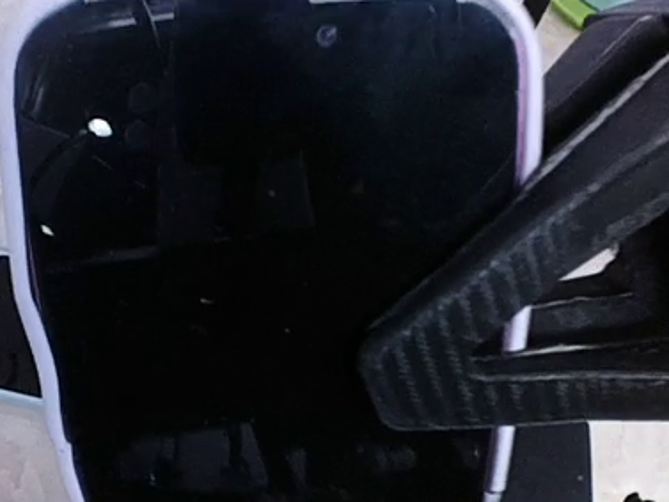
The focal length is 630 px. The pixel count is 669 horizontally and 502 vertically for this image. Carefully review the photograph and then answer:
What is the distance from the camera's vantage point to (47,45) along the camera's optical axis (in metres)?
0.071

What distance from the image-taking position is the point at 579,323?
3.89 inches

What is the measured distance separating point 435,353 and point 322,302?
17 mm

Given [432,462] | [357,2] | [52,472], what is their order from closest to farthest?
[357,2]
[432,462]
[52,472]

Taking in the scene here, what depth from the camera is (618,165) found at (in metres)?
0.074

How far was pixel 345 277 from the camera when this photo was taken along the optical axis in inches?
3.41

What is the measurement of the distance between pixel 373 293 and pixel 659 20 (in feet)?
0.237

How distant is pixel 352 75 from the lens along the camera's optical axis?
0.077m

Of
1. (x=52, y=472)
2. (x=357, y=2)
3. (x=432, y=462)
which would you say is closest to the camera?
(x=357, y=2)

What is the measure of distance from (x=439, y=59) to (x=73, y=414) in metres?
0.074

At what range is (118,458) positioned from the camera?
0.302 feet

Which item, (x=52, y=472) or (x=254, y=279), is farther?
(x=52, y=472)

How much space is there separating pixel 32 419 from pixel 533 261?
260mm

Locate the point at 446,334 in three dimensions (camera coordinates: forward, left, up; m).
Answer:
(0.083, -0.015, -0.011)

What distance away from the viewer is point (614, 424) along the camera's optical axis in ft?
1.070

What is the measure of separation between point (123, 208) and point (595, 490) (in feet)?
1.014

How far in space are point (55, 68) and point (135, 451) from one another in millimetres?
58

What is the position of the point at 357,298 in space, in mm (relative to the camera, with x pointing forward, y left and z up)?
(88, -3, -7)

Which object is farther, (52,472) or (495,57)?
(52,472)

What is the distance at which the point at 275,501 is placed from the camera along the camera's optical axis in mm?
98

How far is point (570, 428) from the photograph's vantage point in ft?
1.017

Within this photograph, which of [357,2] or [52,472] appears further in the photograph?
[52,472]

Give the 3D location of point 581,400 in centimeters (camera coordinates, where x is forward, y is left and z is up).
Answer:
(8.7, -3.7, -2.2)
